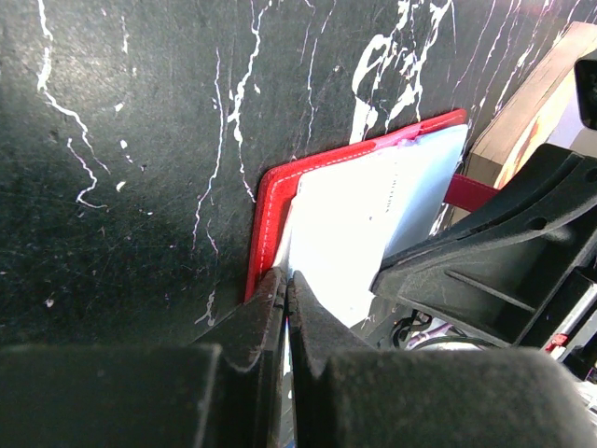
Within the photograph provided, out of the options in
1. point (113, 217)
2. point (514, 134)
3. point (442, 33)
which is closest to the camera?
point (113, 217)

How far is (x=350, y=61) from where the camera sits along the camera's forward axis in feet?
0.415

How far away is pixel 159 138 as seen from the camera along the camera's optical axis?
0.284ft

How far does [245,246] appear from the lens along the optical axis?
13.0 centimetres

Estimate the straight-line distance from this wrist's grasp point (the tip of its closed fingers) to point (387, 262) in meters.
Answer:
0.072

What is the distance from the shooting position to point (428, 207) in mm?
226

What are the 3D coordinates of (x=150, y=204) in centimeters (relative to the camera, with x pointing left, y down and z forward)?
(3.5, -0.4, 9.3)

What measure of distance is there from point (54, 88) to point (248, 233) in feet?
0.235

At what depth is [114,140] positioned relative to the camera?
0.079 meters

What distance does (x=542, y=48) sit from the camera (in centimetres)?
30.3

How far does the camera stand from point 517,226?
0.192 metres

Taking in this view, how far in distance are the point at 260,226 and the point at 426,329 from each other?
33.5cm

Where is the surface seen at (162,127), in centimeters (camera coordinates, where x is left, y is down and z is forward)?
(2.9, -2.1, 8.6)

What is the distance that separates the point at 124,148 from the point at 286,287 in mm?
71

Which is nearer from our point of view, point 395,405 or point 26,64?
point 395,405

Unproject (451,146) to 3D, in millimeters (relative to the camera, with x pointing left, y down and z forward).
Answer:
(-82, -42, 217)

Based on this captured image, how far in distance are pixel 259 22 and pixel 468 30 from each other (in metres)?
0.133

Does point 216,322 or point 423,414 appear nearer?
point 423,414

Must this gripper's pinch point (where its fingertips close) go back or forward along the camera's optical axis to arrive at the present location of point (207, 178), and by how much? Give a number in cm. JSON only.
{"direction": "back", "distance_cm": 4.6}

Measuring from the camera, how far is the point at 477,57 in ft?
0.683

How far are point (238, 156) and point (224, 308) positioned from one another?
5.7 cm

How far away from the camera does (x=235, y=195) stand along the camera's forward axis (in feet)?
0.376

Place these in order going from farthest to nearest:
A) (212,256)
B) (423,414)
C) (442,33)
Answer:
(442,33) → (212,256) → (423,414)

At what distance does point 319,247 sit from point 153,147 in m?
0.081

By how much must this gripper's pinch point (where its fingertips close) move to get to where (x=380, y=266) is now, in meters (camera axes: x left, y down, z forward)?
(-0.046, 0.002, 0.052)

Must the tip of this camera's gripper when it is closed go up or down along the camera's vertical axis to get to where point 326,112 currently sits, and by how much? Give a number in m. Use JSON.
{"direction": "up", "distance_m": 0.055}

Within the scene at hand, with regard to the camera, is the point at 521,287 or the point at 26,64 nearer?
the point at 26,64
